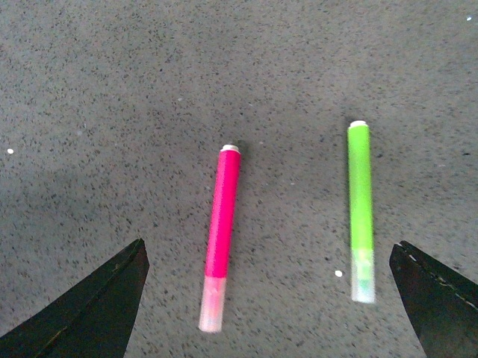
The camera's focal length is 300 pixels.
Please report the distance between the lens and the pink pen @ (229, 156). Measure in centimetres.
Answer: Approximately 21.8cm
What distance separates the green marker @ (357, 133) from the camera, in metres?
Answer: Approximately 0.220m
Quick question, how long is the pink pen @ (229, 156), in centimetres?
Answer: Approximately 13.1cm
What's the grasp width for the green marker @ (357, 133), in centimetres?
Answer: Approximately 1.5cm
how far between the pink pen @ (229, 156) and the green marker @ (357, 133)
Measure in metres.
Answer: Approximately 0.096m
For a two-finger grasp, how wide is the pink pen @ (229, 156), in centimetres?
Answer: Approximately 1.4cm
